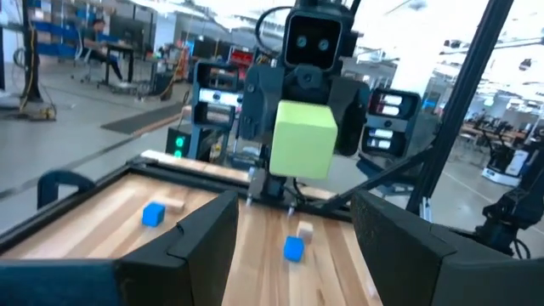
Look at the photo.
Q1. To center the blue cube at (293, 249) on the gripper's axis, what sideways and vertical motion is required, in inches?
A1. 1.0 in to the right, 11.2 in down

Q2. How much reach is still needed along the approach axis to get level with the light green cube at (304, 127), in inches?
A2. 1.2 in

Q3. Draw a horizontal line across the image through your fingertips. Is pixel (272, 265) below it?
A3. yes

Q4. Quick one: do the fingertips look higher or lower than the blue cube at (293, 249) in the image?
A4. higher

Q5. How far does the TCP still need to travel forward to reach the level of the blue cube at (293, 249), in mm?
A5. 325 mm

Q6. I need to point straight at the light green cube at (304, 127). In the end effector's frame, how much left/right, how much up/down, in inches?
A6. 0.2 in to the right, 0.9 in up

